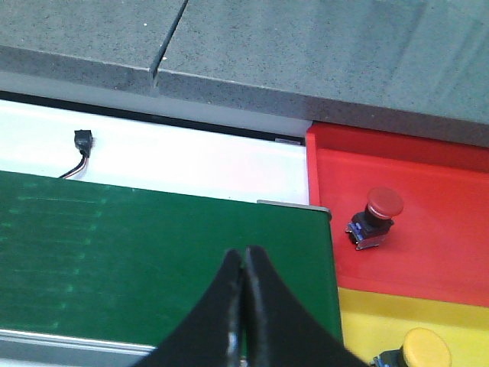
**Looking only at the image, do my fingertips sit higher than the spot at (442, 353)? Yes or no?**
Yes.

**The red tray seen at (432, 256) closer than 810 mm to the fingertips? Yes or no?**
Yes.

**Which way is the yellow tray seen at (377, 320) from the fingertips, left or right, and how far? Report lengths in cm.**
Right 13.4 cm.

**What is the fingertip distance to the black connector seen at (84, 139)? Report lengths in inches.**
17.1 in.

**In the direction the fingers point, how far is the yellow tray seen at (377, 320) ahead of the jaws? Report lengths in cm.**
21.4 cm.

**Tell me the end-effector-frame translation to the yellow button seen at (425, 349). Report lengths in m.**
Right 0.141 m, then down 0.165 m, then forward 0.136 m.

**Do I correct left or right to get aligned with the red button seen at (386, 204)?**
Right.

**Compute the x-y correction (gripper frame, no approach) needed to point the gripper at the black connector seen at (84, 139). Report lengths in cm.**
Left 21.0 cm, then down 5.9 cm.

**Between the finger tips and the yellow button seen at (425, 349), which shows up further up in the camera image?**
The finger tips.

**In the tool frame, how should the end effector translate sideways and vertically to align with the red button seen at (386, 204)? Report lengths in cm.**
Right 14.6 cm, then down 9.7 cm.

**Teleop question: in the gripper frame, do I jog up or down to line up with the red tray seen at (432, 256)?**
Down.

